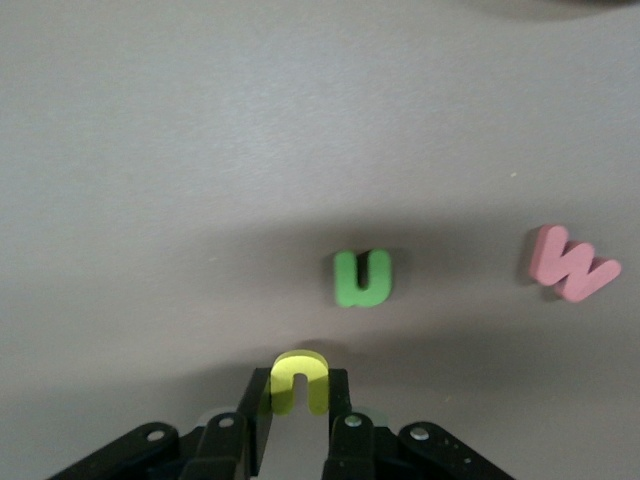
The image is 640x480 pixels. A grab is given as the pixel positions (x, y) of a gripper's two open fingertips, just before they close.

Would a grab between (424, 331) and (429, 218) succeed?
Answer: No

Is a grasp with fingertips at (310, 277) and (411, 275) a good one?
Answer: Yes

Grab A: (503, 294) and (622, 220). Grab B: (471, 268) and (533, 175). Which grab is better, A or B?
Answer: A

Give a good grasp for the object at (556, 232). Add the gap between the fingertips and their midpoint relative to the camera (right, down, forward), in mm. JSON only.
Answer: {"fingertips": [[530, 308], [597, 221]], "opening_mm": 47, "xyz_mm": [105, 9, 168]}

